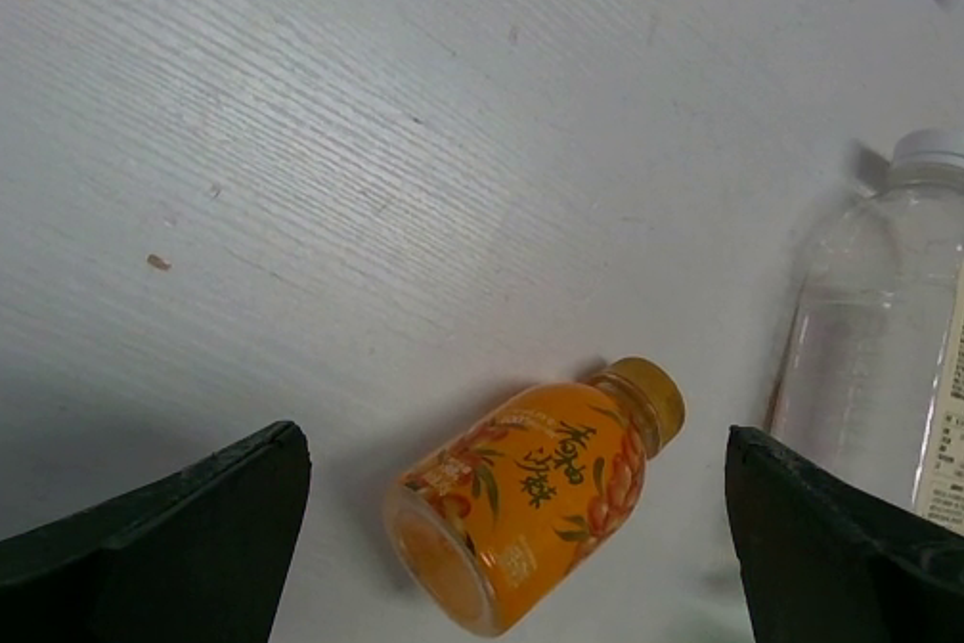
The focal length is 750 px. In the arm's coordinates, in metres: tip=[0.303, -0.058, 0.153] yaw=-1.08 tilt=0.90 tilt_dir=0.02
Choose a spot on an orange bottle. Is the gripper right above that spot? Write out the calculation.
Orange bottle: pixel (505, 508)
Going straight down, the gripper lands at: (334, 365)
Offset right in the picture ≈ 0.035 m
Offset up in the picture ≈ -0.040 m
Picture right, in the arm's axes = (cos(yaw), sin(yaw)) = (cos(-1.08), sin(-1.08)) = (0.471, -0.882)
Picture up, in the arm's axes = (-sin(yaw), cos(yaw)) = (0.882, 0.471)
Move = offset right × picture right + offset up × picture up = 0.035 × (0.471, -0.882) + (-0.040) × (0.882, 0.471) = (-0.019, -0.050) m
New position = tip + move = (0.303, -0.058) + (-0.019, -0.050) = (0.284, -0.108) m
Distance to move = √((-0.019)² + (-0.050)²) = 0.053 m
Lined up (within 0.02 m)? 0.053 ≥ 0.02, so no
